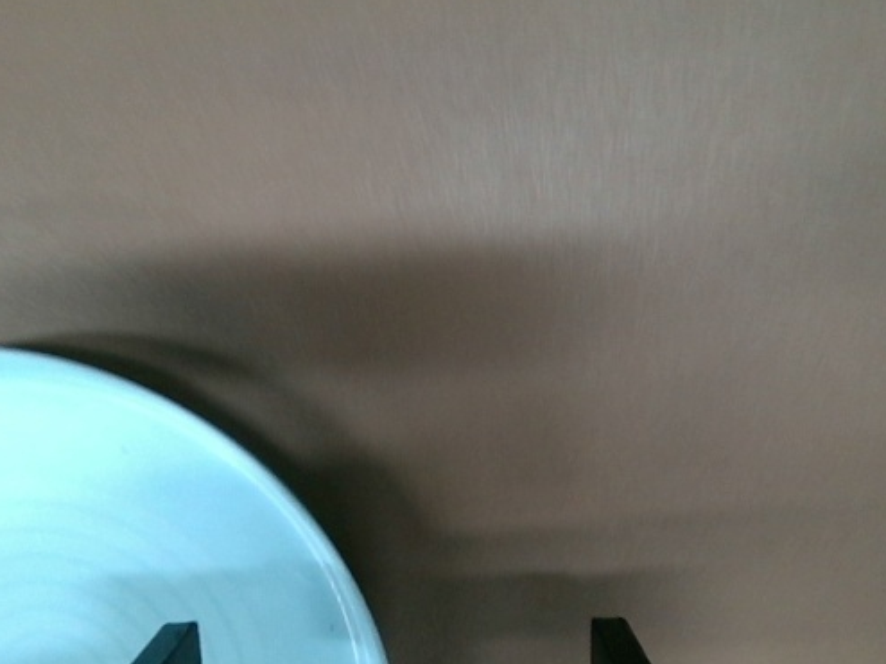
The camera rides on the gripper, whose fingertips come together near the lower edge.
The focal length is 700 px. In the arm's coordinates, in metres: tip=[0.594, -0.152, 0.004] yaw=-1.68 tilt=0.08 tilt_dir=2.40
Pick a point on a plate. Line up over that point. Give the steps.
Plate: pixel (43, 542)
Spot straight below the gripper: (401, 607)
Offset right in the picture ≈ -0.090 m
Offset up in the picture ≈ 0.017 m
Picture right, in the arm's axes = (cos(yaw), sin(yaw)) = (cos(-1.68), sin(-1.68)) = (-0.109, -0.994)
Picture up, in the arm's axes = (-sin(yaw), cos(yaw)) = (0.994, -0.109)
Move = offset right × picture right + offset up × picture up = -0.090 × (-0.109, -0.994) + 0.017 × (0.994, -0.109) = (0.027, 0.088) m
Goal = tip + move = (0.594, -0.152) + (0.027, 0.088) = (0.621, -0.064) m
Length of the move = √(0.027² + 0.088²) = 0.092 m
Already lined up (within 0.02 m)? 0.092 ≥ 0.02, so no
